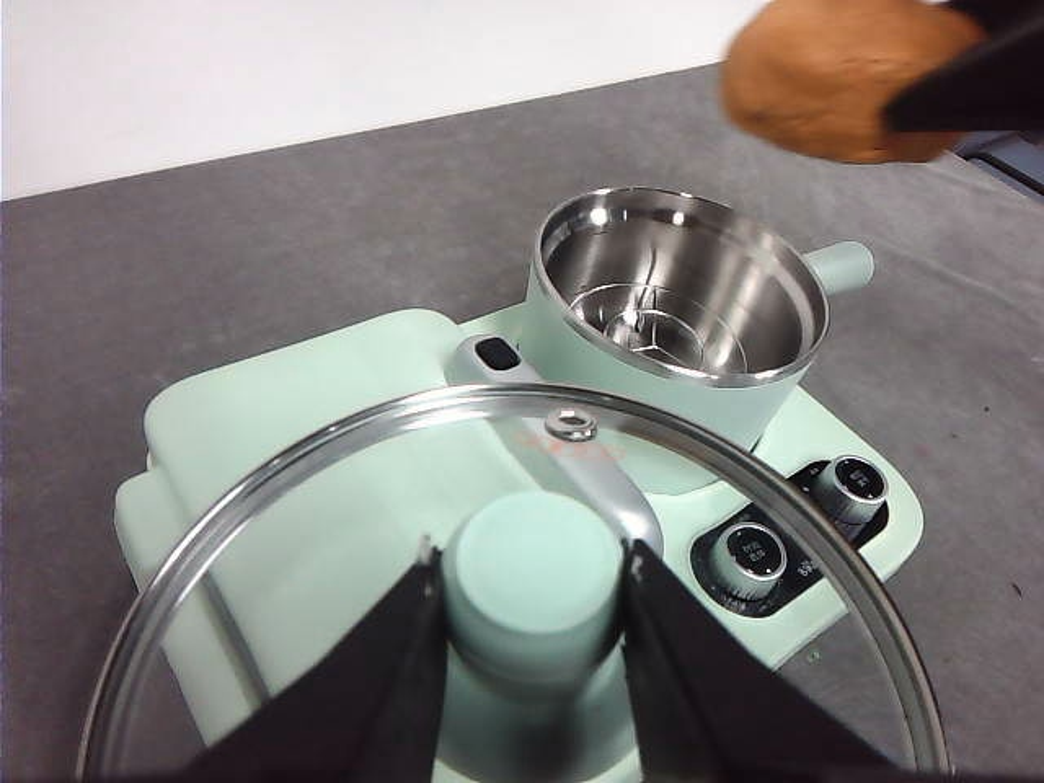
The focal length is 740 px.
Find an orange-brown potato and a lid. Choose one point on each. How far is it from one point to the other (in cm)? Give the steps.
Orange-brown potato: at (813, 69), depth ≈ 17.5 cm
Lid: at (447, 578), depth ≈ 10.8 cm
Offset in the image plane ≈ 12.9 cm
Depth offset = 17.5 - 10.8 = 6.7 cm
Straight-line distance = √(offset in the image plane² + depth offset²) = √(12.9² + 6.7²) = 14.5 cm
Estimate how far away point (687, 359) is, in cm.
44.0
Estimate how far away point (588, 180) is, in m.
0.708
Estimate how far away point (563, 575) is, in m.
0.111
